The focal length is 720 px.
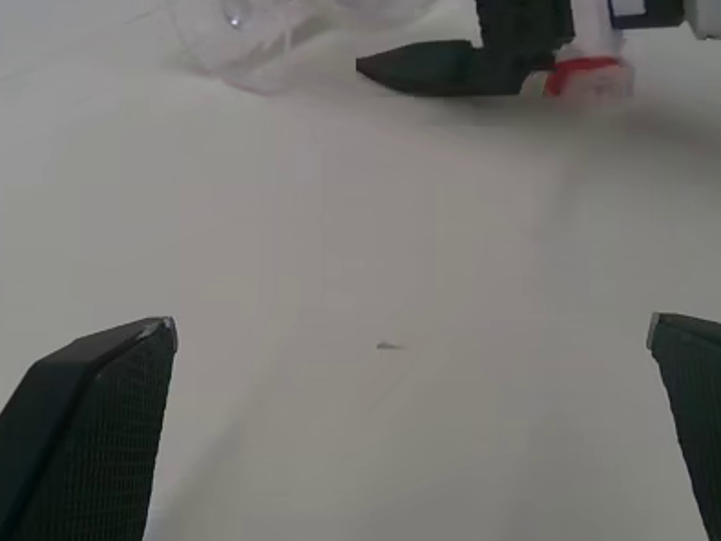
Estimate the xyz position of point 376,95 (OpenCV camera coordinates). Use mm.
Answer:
(7, -74, 308)

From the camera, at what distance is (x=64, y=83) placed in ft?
1.032

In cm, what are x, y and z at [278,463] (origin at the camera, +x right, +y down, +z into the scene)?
(-1.9, 4.5, 16.6)

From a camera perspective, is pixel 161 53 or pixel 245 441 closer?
pixel 245 441

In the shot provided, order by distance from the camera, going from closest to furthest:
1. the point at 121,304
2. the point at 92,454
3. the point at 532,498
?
the point at 92,454 → the point at 532,498 → the point at 121,304

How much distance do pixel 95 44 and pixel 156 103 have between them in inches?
2.81

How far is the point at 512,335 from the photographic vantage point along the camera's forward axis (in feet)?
0.663

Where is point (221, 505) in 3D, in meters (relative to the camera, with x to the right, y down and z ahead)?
(-0.030, 0.052, 0.157)

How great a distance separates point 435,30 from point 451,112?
0.087 meters

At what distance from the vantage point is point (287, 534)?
0.152 m

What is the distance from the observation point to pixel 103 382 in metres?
0.077

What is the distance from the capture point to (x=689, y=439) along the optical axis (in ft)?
0.304

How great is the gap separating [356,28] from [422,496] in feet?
0.870

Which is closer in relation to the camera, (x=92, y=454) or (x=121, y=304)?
(x=92, y=454)

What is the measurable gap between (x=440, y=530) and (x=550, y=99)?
209 millimetres

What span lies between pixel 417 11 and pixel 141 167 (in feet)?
0.612

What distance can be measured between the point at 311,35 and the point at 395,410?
23.3 centimetres

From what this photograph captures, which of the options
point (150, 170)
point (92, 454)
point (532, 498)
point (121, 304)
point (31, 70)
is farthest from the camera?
point (31, 70)

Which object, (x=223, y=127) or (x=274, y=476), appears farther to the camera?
(x=223, y=127)

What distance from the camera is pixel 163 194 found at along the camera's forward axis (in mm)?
249

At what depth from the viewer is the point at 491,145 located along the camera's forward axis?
0.277 meters

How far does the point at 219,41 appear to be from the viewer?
1.042 feet

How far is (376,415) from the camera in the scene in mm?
179
